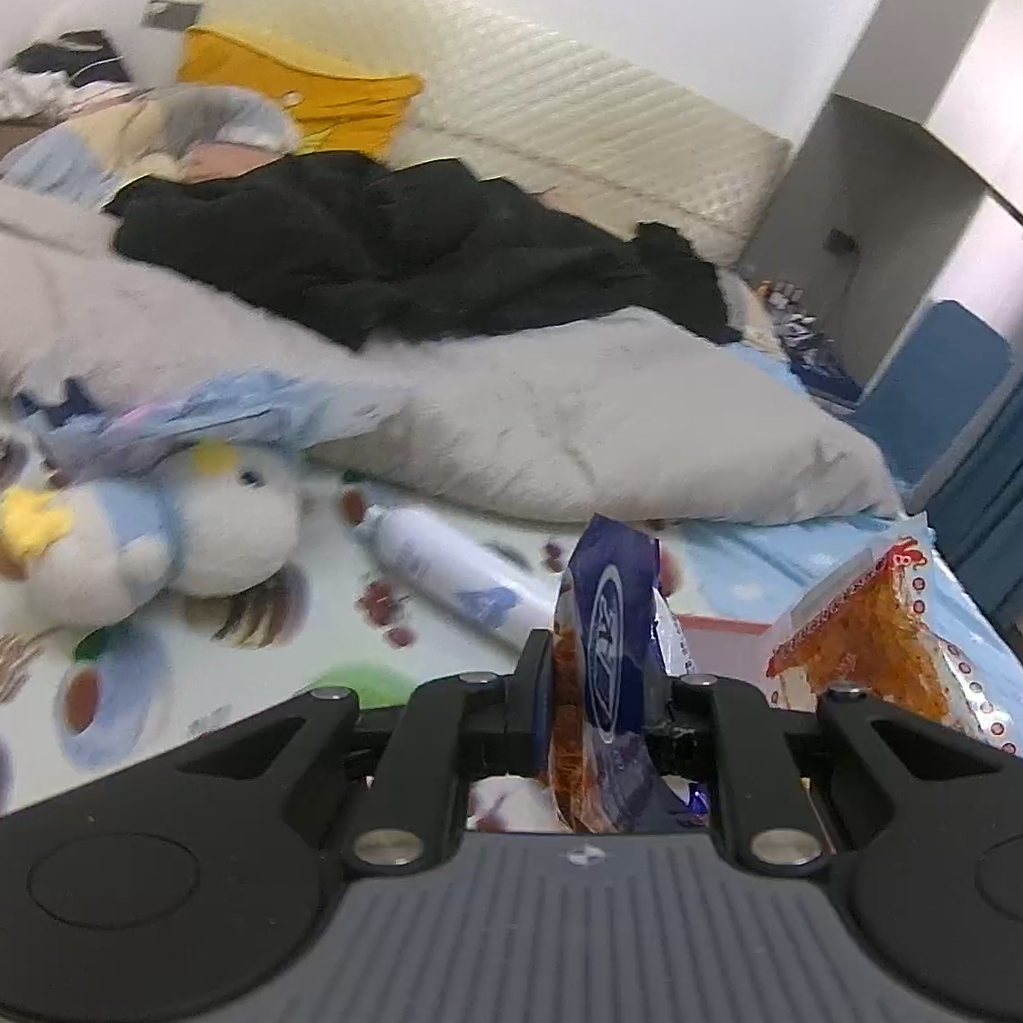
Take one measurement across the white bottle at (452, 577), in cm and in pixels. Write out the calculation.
True size ~ 6.0 cm
Opposite edges: (439, 602), (473, 540)
Apparent size = sqrt((473 - 439)**2 + (602 - 540)**2) = 71 px
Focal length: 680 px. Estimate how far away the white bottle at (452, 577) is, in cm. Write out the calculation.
Depth = focal length * true size / apparent size = 680 * 6.0 / 71 = 57.5 cm
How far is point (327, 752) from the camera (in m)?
0.08
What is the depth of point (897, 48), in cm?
154.1
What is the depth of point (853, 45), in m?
1.72
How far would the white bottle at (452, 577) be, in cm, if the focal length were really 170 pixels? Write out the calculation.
Depth = focal length * true size / apparent size = 170 * 6.0 / 71 = 14.4 cm
